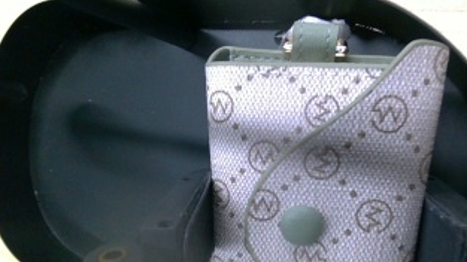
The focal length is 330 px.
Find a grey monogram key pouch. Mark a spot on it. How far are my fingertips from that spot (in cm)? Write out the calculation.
Where the fingertips would meet: pixel (301, 191), depth ~ 11.2 cm
Grey monogram key pouch: pixel (318, 195), depth ~ 7.5 cm
Forward = object depth - fingertip depth = 7.5 - 11.2 = -3.7 cm
Right of the fingertips ~ 0.1 cm
Down from the fingertips ~ -0.1 cm
Straight-line distance = sqrt(forward**2 + right**2 + down**2) = sqrt((-3.7)**2 + 0.1**2 + (-0.1)**2) = 3.7 cm
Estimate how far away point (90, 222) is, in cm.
20.5
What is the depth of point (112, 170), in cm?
19.3
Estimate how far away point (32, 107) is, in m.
0.230
